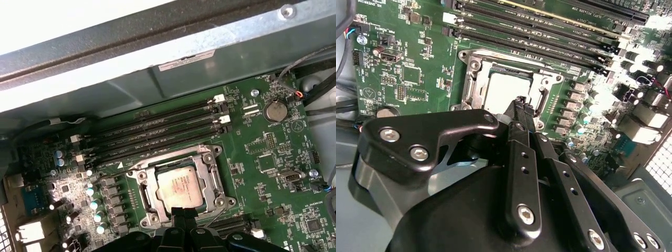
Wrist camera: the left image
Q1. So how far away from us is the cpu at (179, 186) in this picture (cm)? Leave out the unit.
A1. 20.9

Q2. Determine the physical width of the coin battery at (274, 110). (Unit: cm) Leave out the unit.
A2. 2.3

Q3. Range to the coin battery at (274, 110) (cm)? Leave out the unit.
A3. 20.5

